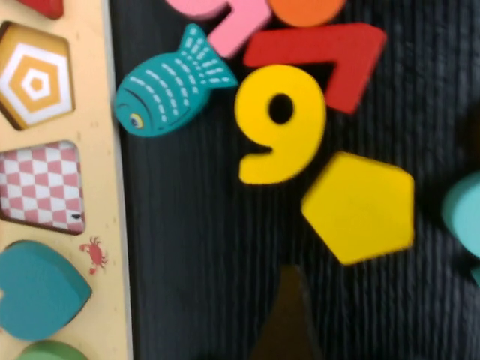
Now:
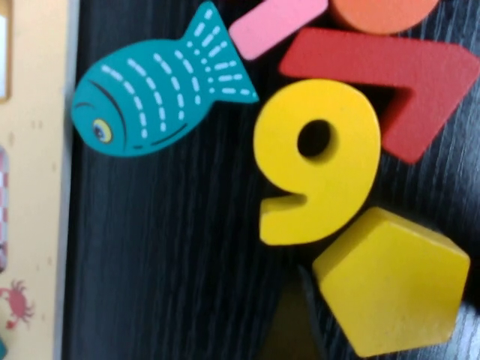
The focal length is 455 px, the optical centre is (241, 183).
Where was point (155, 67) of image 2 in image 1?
[164, 72]
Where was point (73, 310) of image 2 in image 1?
[134, 257]
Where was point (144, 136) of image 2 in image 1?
[164, 120]
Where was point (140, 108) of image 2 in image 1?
[158, 101]
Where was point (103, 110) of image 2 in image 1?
[135, 106]
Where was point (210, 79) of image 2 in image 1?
[200, 74]
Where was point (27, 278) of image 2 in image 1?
[100, 234]
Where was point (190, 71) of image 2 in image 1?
[187, 71]
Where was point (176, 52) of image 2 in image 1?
[176, 59]
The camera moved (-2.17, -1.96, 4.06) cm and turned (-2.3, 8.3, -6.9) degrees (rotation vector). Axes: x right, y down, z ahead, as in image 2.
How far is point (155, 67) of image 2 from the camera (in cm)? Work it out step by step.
Match in image 1: (164, 72)
Lens distortion: small
Corrected for the turn = (164, 72) rotated by (2.3, -8.3, 6.9) degrees = (109, 35)
Shift in x = 109 - 155 = -46 px
Pixels from centre = 109 - 241 = -132 px
Depth = (focal length · move right - pixels from centre · move ahead) / shift = (455 · (-2.17) - (-132) · 4.06) / (-46) = (-987.35 - (-535.92)) / (-46) = -451.43 / (-46) = 9.8 cm
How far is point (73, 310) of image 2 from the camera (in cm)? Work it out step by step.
Match in image 1: (134, 257)
Lens distortion: small
Corrected for the turn = (134, 257) rotated by (2.3, -8.3, 6.9) degrees = (55, 223)
Shift in y = 223 - 310 = -87 px
Pixels from centre = 223 - 183 = 40 px
Depth = (focal length · move down - pixels from centre · move ahead) / shift = (455 · (-1.96) - 40 · 4.06) / (-87) = (-891.8 - 162.4) / (-87) = -1054.2 / (-87) = 12.1 cm
